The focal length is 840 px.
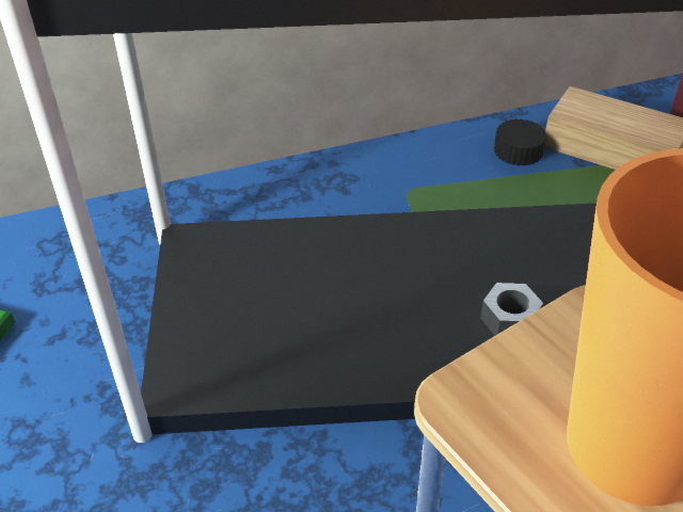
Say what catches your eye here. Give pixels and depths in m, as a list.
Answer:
- block (609, 129): 0.663 m
- cap (520, 142): 0.675 m
- nut (508, 300): 0.541 m

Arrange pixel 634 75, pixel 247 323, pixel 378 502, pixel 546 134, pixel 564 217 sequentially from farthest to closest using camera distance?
pixel 634 75, pixel 546 134, pixel 564 217, pixel 247 323, pixel 378 502

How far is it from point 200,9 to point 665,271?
0.620ft

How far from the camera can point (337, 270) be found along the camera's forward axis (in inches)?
22.52

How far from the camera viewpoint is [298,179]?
2.203 ft

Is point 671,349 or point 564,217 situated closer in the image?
point 671,349

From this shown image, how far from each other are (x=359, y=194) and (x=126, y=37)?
227mm

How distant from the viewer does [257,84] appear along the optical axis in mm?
982

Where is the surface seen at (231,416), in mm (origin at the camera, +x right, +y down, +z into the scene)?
(-64, 94, 492)

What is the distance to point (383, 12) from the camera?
12.57 inches

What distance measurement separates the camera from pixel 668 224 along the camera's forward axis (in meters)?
0.26

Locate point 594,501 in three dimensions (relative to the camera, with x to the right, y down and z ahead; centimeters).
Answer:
(8.4, 8.2, 28.1)

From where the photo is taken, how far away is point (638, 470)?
0.867 ft

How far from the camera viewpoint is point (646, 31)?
3.686ft

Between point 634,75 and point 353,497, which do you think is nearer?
point 353,497

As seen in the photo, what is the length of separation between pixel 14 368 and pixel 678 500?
0.41 m

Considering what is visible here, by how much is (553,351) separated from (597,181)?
0.37 meters

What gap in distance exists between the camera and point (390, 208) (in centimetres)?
64.5
